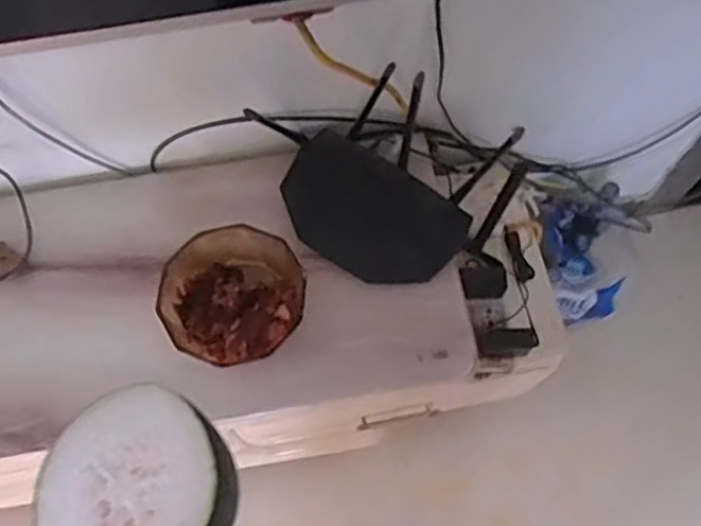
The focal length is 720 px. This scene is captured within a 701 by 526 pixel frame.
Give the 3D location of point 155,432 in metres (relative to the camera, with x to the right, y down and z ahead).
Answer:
(-0.149, 0.129, 0.545)

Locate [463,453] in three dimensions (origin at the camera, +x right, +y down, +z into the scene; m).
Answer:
(0.208, 0.349, 1.314)

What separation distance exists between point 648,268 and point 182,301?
3.145ft

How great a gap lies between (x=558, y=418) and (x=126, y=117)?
0.963 m

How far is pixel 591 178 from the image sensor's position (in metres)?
1.171

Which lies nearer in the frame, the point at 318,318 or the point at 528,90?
the point at 318,318

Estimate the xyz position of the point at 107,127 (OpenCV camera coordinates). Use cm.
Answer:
(-29.2, -16.3, 85.7)

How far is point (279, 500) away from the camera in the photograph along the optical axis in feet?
4.040

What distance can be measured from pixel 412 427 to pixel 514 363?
0.420m

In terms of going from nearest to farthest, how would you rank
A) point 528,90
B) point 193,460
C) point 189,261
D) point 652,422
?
point 193,460
point 189,261
point 528,90
point 652,422

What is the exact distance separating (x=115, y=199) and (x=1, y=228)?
154mm

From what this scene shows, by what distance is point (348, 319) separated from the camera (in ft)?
2.791

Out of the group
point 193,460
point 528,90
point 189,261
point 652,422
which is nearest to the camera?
point 193,460

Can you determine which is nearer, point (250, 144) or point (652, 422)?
point (250, 144)

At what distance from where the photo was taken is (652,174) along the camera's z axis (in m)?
1.292

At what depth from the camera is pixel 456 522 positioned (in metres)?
1.275

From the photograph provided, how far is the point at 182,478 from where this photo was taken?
0.522 meters

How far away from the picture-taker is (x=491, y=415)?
1350 millimetres

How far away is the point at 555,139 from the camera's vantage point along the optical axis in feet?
4.176

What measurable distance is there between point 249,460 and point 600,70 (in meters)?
0.838

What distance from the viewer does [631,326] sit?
1392mm

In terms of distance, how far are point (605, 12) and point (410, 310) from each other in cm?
57.6

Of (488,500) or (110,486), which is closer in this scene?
(110,486)
